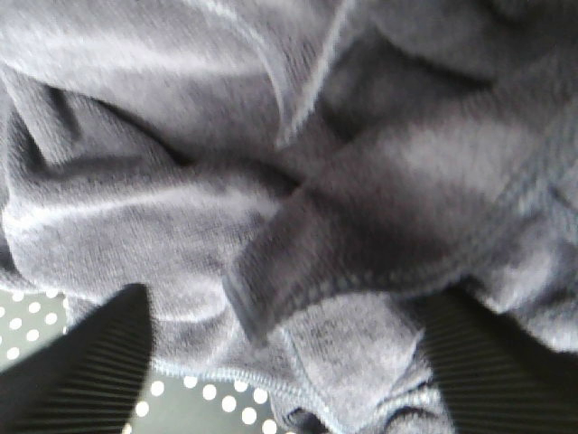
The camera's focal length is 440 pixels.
Query: What's the range from the camera to pixel (161, 99)? Reply in plain English.
Result: Close to 140 mm.
Query: distance camera pixel (410, 356)
Reply in plain English.
Result: Somewhere near 135 mm.
Query: Of pixel (575, 288) and pixel (167, 312), which lies nearer to the camera? Reply in plain English.
Result: Pixel (575, 288), it seems.
Query: Please give distance of pixel (417, 190) from pixel (410, 356). Reply in plain English.
Result: Around 56 mm, point to point.
